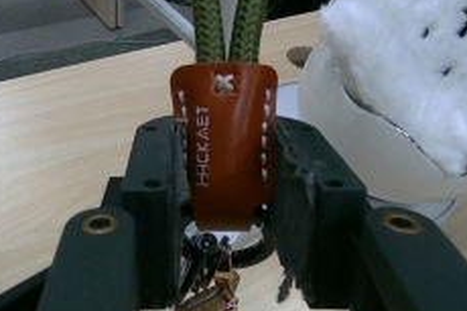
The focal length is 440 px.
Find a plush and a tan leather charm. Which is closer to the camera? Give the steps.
Plush: at (441, 27), depth ≈ 25.0 cm
Tan leather charm: at (222, 92), depth ≈ 9.7 cm
Comparison: 9.7 < 25.0
Closer: tan leather charm
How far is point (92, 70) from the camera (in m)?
0.410
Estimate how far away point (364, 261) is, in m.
0.073
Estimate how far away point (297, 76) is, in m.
0.436
